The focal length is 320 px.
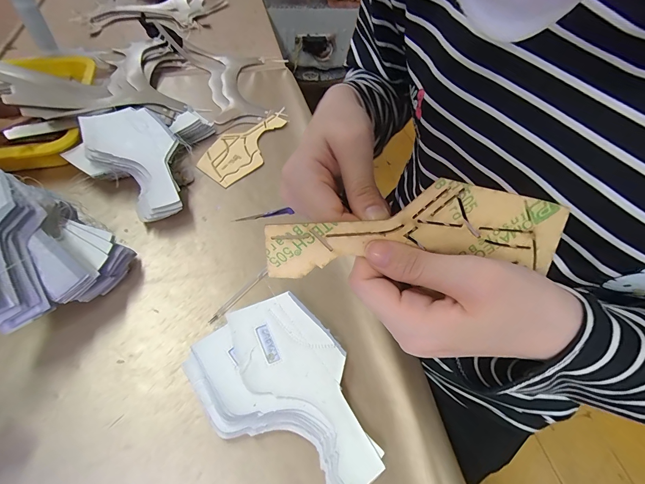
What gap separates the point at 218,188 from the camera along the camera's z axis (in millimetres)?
428

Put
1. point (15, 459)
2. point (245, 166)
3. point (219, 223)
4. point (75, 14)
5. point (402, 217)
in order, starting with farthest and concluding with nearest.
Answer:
point (75, 14) > point (245, 166) > point (219, 223) > point (15, 459) > point (402, 217)

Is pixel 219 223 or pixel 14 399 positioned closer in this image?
pixel 14 399

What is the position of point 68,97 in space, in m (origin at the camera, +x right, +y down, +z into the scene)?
(-0.343, -0.196, 0.432)

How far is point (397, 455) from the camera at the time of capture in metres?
0.264

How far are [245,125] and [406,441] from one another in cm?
46.9

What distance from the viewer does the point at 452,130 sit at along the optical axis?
0.246 metres

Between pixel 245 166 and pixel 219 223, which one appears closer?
pixel 219 223

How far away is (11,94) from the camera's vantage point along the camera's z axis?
385mm

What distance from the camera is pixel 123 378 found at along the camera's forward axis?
284 millimetres

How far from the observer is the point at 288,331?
29.5 cm

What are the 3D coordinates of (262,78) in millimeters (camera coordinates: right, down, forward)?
(-115, -309, 606)

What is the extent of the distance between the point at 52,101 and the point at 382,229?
0.489 metres

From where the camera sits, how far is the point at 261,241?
1.243ft

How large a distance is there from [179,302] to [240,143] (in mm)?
262

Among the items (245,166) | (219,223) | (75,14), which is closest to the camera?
(219,223)

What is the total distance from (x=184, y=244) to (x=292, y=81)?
0.401m

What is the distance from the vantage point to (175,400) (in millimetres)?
277

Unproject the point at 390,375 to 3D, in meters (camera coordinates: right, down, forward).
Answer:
(0.065, 0.127, 0.303)

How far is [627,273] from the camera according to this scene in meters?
0.182

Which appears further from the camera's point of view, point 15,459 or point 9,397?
point 9,397

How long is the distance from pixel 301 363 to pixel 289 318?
0.042 m

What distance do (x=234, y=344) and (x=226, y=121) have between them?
0.366 m
